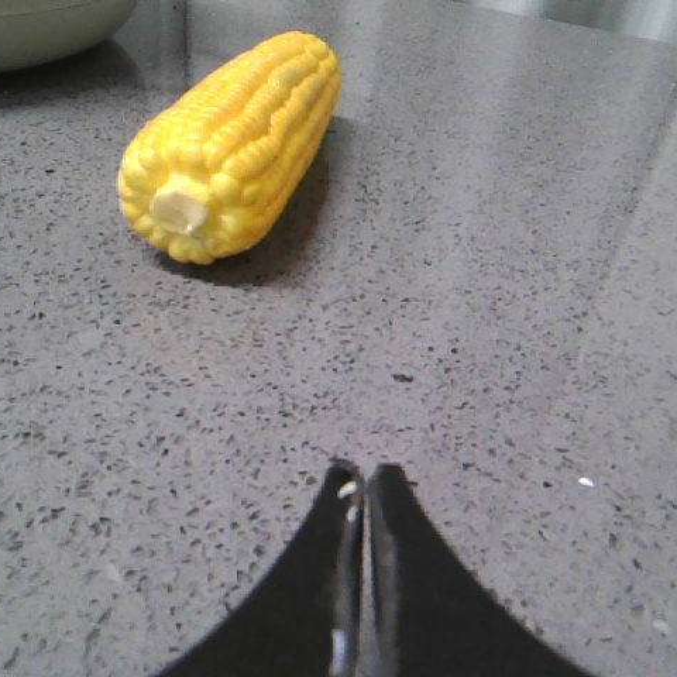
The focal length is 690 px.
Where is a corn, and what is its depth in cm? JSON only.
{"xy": [212, 169], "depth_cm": 20.1}
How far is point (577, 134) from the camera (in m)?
0.383
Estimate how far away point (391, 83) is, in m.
0.406
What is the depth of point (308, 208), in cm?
27.3
